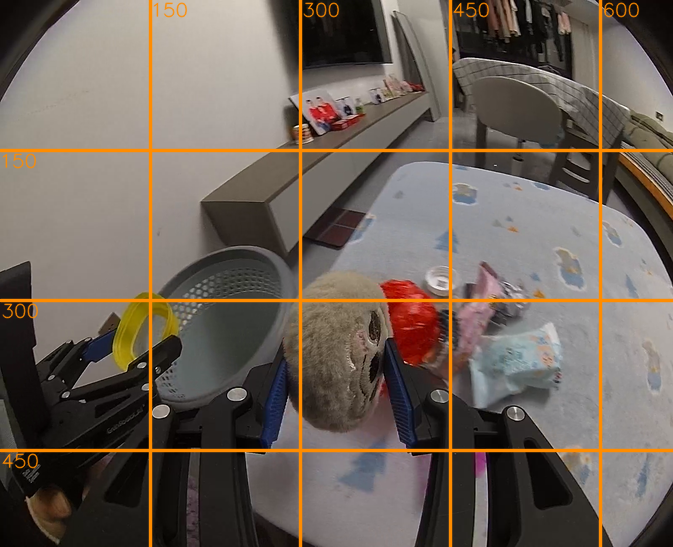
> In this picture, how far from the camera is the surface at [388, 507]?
approximately 15.1 cm
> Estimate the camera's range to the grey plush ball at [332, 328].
approximately 9.3 cm
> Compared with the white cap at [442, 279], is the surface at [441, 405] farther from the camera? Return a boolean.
false
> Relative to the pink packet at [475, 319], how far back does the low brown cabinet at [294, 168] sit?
approximately 57.5 cm
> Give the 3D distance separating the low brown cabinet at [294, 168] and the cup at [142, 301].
approximately 73.0 cm
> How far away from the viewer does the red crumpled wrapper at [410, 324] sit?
approximately 20.3 cm
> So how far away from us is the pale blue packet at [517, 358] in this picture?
approximately 17.8 cm
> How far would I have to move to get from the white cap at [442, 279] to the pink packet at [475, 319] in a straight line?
approximately 9.5 cm
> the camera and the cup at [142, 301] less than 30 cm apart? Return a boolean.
true
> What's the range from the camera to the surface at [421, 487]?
approximately 15.7 cm
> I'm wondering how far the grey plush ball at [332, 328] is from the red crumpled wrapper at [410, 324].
approximately 12.6 cm
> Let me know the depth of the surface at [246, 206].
approximately 69.4 cm
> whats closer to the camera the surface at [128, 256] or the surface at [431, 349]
the surface at [431, 349]
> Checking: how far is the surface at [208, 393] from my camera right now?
approximately 22.5 cm
